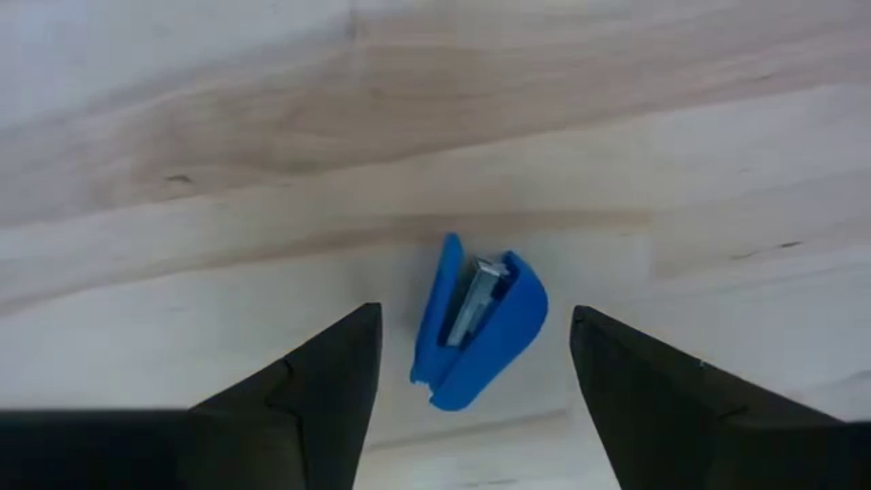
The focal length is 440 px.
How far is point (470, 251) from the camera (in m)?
0.11
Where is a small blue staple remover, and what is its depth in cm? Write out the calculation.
Location: (485, 313)
Opposite edges: (423, 315), (528, 344)
Span in the image = √((528 − 423)² + (344 − 315)²) = 109 px
Physical span ≈ 2.6 cm
Distance from the camera = focal length × physical span / span in the image = 440 × 2.6 / 109 = 10.5 cm
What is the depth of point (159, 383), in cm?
11.6
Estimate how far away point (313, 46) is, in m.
0.10
